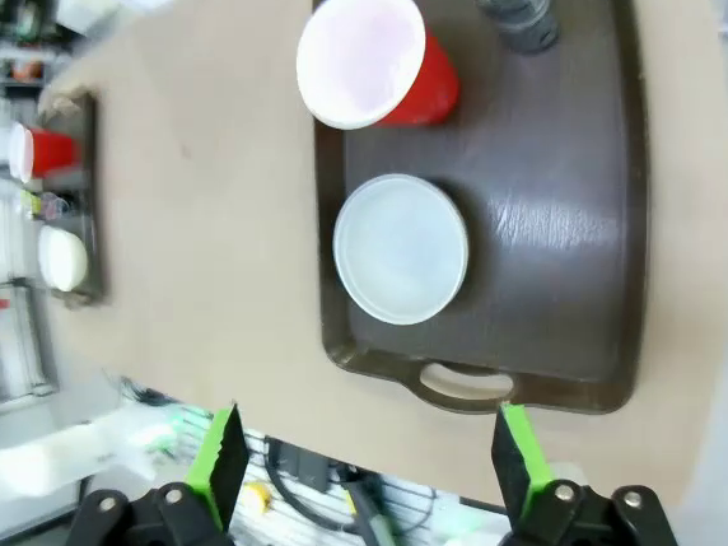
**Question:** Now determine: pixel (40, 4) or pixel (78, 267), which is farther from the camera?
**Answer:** pixel (40, 4)

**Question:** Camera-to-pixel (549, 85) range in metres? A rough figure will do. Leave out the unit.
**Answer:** 0.32

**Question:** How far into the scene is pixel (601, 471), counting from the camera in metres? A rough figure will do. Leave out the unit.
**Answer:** 0.34

